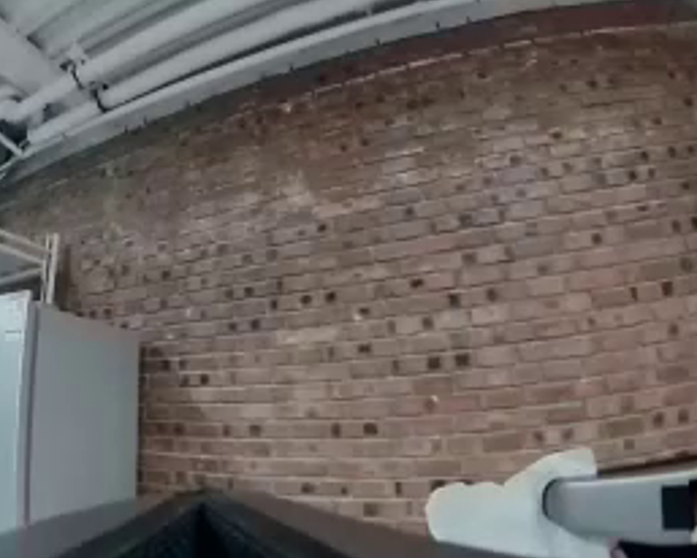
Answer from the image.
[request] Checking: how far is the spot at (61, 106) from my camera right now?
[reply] 4.9 ft.
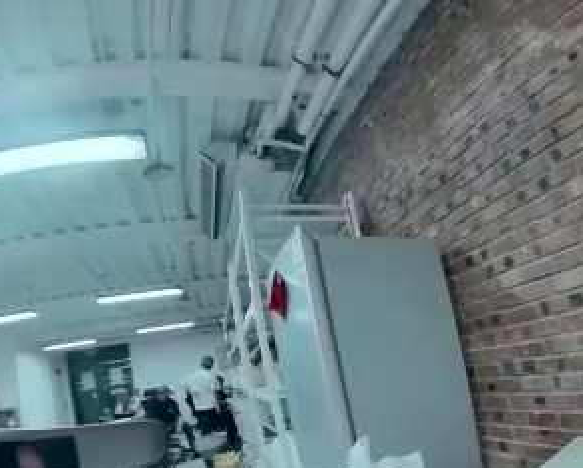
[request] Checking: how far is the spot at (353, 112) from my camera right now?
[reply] 6.1 ft.
